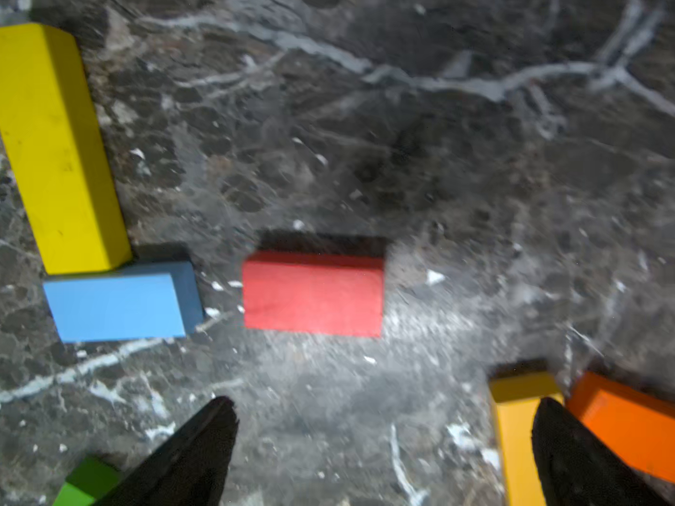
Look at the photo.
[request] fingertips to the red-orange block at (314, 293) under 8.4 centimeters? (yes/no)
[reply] yes
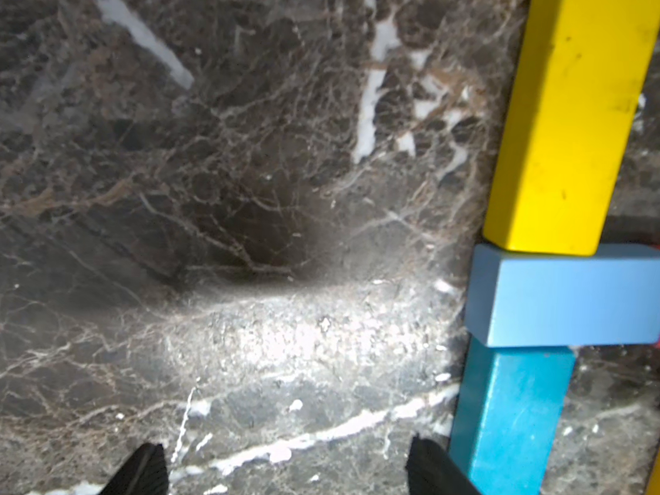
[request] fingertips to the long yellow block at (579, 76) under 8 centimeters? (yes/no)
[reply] no
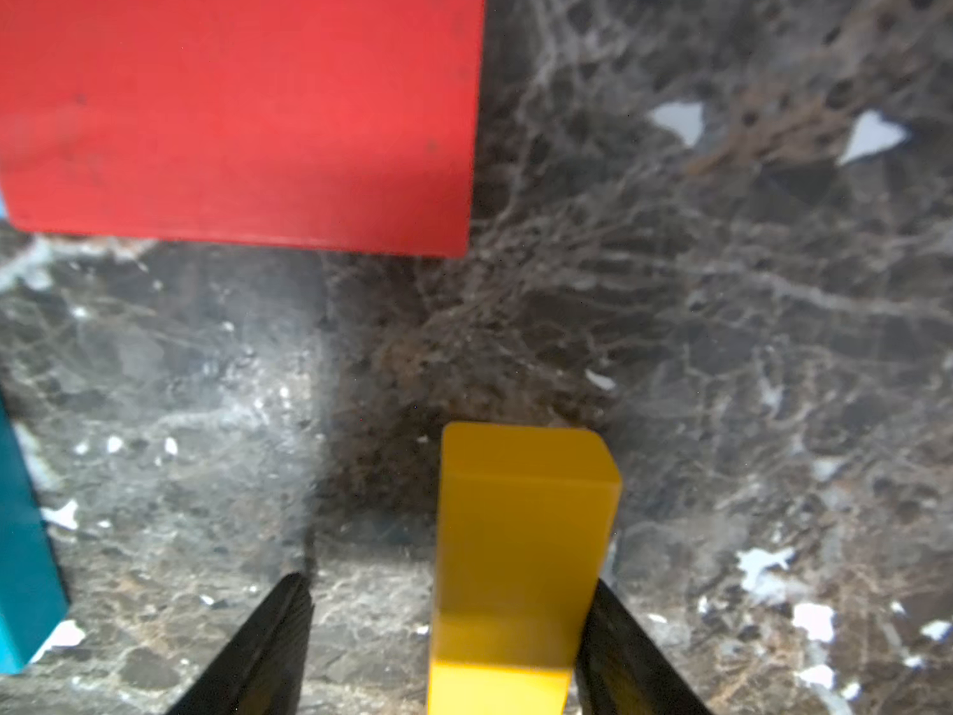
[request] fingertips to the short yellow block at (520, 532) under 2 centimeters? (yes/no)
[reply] no
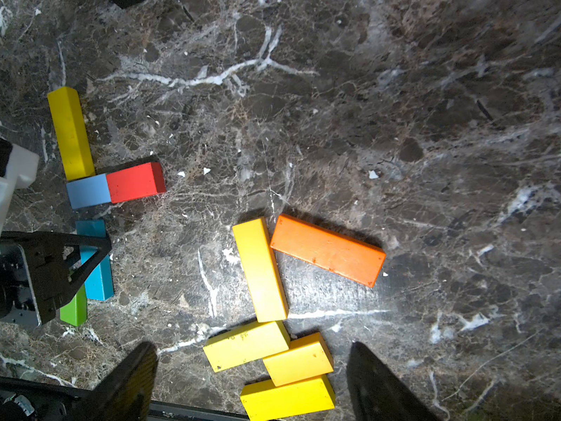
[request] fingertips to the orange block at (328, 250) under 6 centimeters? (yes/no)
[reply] no
